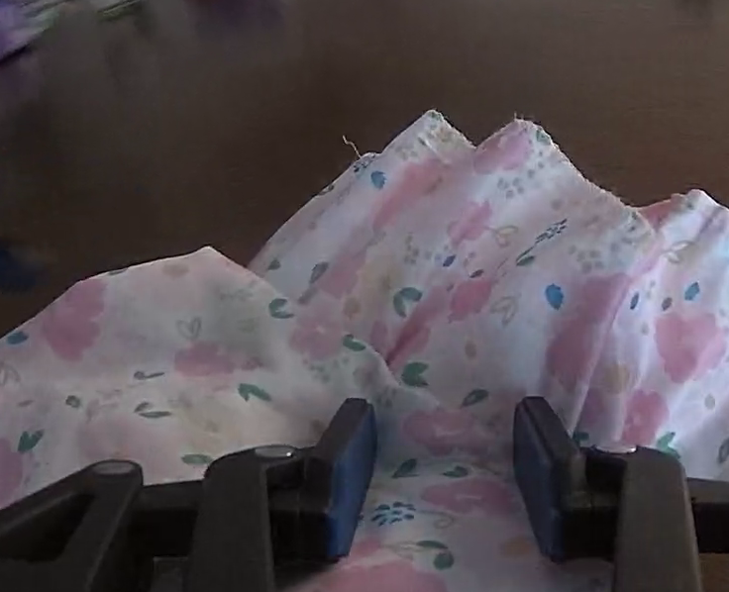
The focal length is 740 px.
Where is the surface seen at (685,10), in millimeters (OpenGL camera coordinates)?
(204, 184, -422)

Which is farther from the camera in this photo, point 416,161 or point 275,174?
point 275,174

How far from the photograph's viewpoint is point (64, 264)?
332 mm

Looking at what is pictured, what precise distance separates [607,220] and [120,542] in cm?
11.3

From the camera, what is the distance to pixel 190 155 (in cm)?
39.8

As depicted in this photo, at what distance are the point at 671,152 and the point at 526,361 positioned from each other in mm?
185

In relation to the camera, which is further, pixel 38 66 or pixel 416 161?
pixel 38 66

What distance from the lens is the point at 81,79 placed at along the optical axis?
2.062 feet

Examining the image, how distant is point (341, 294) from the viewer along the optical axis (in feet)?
0.57

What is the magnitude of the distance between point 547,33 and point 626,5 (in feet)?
0.23

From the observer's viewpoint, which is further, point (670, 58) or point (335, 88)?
point (335, 88)

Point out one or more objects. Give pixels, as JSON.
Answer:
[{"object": "floral cloth", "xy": [447, 298]}]

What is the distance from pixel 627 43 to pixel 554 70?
0.189 ft

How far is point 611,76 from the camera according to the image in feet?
1.17

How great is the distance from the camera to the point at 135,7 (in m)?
0.88

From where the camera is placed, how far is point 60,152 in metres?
0.47

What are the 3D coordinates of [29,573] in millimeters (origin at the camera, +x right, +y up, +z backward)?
(-35, -28, -67)

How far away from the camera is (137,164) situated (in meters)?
0.41
